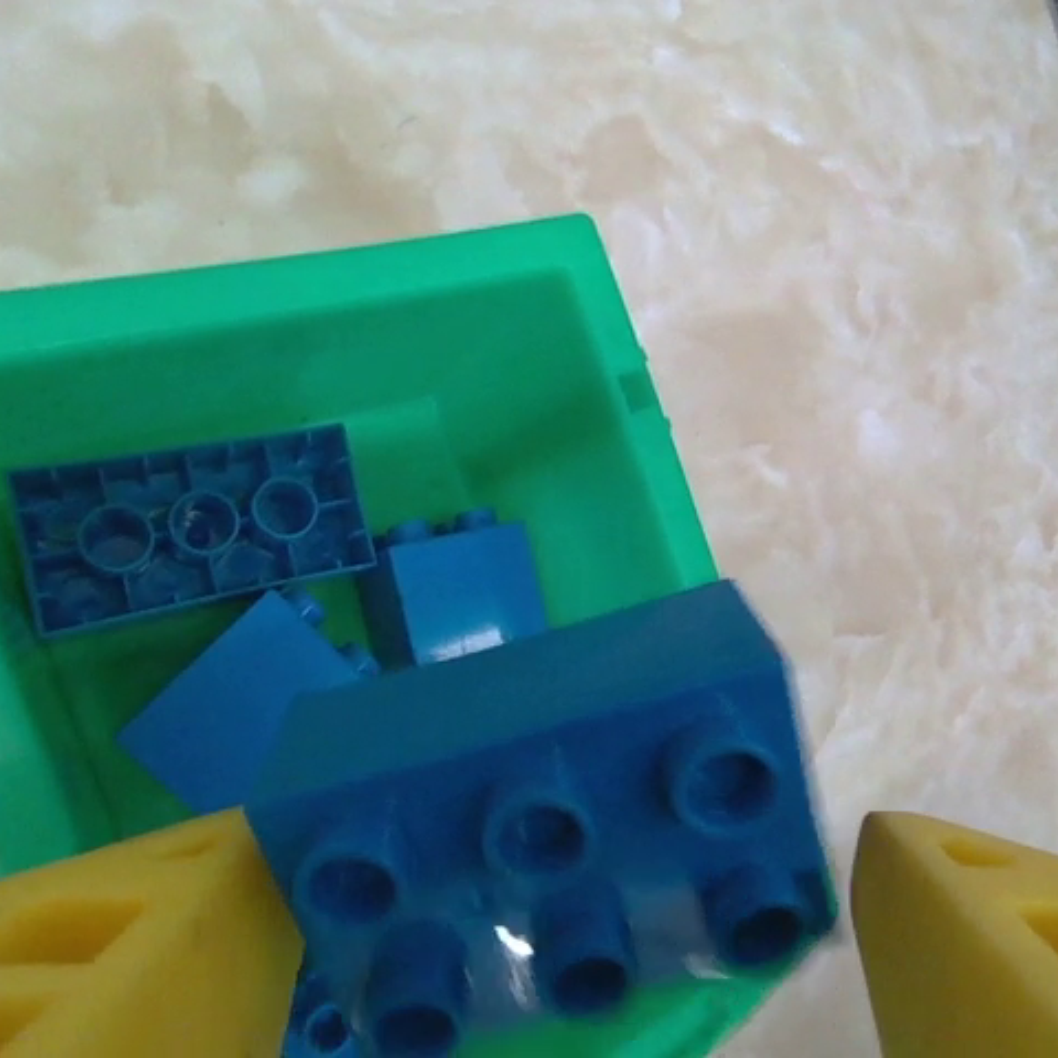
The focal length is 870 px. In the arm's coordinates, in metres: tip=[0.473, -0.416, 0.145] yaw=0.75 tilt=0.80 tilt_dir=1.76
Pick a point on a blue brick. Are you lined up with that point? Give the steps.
Blue brick: pixel (547, 796)
Going straight down, the gripper lands at: (581, 852)
Gap right in the image ≈ -0.014 m
Gap up in the image ≈ 0.009 m
Image right, in the arm's axes = (cos(yaw), sin(yaw)) = (cos(0.75), sin(0.75)) = (0.732, 0.682)
Image up, in the arm's axes = (-sin(yaw), cos(yaw)) = (-0.682, 0.732)
Move = gap right × image right + gap up × image up = -0.014 × (0.732, 0.682) + 0.009 × (-0.682, 0.732) = (-0.016, -0.003) m
Target = tip + move = (0.473, -0.416) + (-0.016, -0.003) = (0.457, -0.419) m
Length of the move = √((-0.016)² + (-0.003)²) = 0.016 m
Lined up (within 0.02 m)? 0.016 < 0.02, so yes
